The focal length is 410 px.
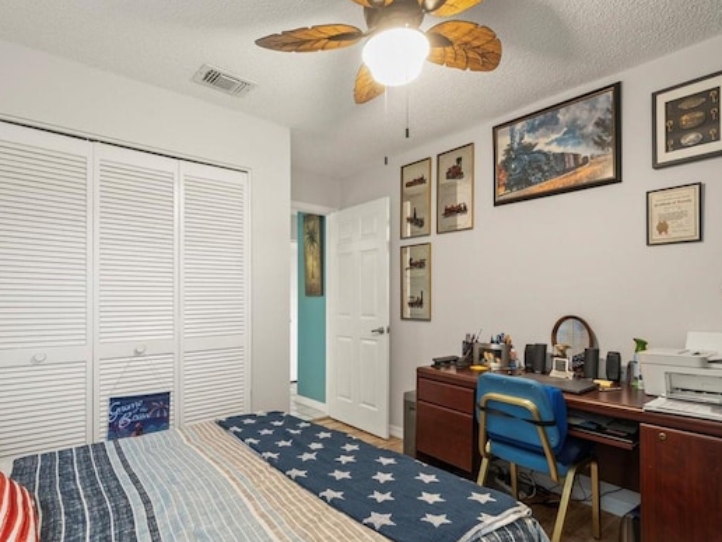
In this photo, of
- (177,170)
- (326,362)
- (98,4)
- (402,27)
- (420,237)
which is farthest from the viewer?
(326,362)

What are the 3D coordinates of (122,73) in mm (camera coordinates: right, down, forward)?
(-1399, -1147, 2370)

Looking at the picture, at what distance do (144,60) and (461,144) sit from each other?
2225 mm

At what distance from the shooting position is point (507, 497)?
1273 millimetres

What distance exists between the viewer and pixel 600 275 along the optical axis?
8.31 feet

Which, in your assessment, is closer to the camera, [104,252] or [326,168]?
[104,252]

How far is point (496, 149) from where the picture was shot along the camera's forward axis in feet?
9.96

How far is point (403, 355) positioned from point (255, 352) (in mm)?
1394

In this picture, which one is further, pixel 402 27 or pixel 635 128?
pixel 635 128

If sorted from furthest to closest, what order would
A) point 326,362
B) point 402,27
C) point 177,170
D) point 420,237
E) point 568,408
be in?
point 326,362 → point 420,237 → point 177,170 → point 568,408 → point 402,27

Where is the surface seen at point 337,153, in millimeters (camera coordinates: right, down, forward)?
(-217, -1034, 3678)

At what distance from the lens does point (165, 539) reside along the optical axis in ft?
3.34

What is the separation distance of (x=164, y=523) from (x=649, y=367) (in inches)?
84.6

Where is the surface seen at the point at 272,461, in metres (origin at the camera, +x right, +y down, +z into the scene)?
(-0.34, 0.73, 1.52)

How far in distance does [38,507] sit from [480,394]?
192 cm

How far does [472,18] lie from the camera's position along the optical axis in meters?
1.96

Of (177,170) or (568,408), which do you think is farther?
(177,170)

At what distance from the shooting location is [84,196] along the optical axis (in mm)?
2252

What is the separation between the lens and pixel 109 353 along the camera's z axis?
229cm

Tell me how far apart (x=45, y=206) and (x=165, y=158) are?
2.40 ft

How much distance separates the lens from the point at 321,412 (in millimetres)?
4391

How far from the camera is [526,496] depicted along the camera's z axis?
265 centimetres

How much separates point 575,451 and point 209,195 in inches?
103
